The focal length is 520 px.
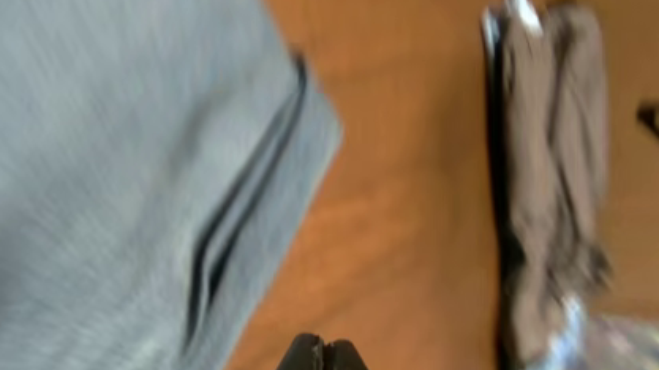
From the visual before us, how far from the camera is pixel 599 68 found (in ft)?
2.952

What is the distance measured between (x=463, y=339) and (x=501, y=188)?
0.208 m

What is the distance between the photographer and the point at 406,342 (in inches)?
19.09

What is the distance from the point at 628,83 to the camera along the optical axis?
0.906 metres

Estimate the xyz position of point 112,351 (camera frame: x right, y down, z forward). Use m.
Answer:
(-0.097, 0.075, 0.230)

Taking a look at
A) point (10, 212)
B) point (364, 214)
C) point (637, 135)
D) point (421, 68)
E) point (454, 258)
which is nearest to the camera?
point (10, 212)

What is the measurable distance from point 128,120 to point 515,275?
2.011 feet

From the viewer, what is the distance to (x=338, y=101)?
14.87 inches

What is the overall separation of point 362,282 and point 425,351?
15.5 cm

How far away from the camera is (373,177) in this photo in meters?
0.424

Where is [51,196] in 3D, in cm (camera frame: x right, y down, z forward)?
(-11.4, 0.5, 20.8)

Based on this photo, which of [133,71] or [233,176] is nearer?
[133,71]

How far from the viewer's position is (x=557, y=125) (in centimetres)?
81.2

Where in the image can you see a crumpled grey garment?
(553, 143)

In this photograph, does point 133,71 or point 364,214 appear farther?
point 364,214

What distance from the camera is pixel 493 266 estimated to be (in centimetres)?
68.8

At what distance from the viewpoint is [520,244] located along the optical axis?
0.697m

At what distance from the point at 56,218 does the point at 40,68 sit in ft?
0.201
